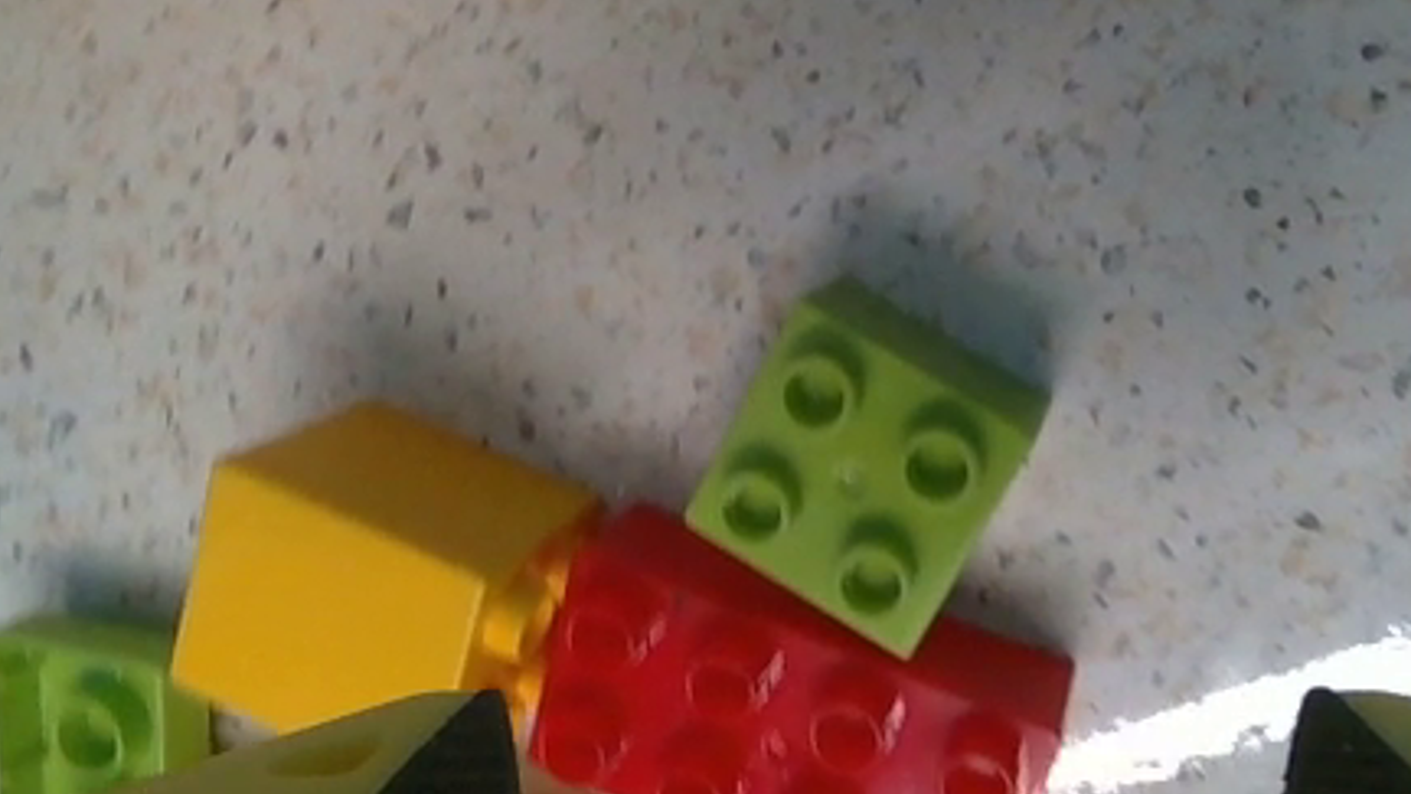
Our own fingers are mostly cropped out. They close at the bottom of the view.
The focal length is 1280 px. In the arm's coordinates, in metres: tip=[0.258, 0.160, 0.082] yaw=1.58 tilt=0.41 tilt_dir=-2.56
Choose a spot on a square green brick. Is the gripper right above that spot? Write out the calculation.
Square green brick: pixel (873, 465)
Going straight down, the gripper lands at: (1031, 490)
Gap right in the image ≈ -0.016 m
Gap up in the image ≈ 0.007 m
Image right, in the arm's axes = (cos(yaw), sin(yaw)) = (cos(1.58), sin(1.58)) = (-0.009, 1.000)
Image up, in the arm's axes = (-sin(yaw), cos(yaw)) = (-1.000, -0.009)
Move = gap right × image right + gap up × image up = -0.016 × (-0.009, 1.000) + 0.007 × (-1.000, -0.009) = (-0.007, -0.016) m
Target = tip + move = (0.258, 0.160) + (-0.007, -0.016) = (0.251, 0.144) m
Length of the move = √((-0.007)² + (-0.016)²) = 0.017 m
Lined up (within 0.02 m)? 0.017 < 0.02, so yes
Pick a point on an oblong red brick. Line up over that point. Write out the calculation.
Oblong red brick: pixel (795, 710)
Going straight down, the gripper lands at: (1031, 490)
Gap right in the image ≈ -0.026 m
Gap up in the image ≈ -0.024 m
Image right, in the arm's axes = (cos(yaw), sin(yaw)) = (cos(1.58), sin(1.58)) = (-0.009, 1.000)
Image up, in the arm's axes = (-sin(yaw), cos(yaw)) = (-1.000, -0.009)
Move = gap right × image right + gap up × image up = -0.026 × (-0.009, 1.000) + (-0.024) × (-1.000, -0.009) = (0.024, -0.026) m
Target = tip + move = (0.258, 0.160) + (0.024, -0.026) = (0.282, 0.134) m
Length of the move = √(0.024² + (-0.026)²) = 0.035 m
Lined up before the move (within 0.02 m)? 0.035 ≥ 0.02, so no
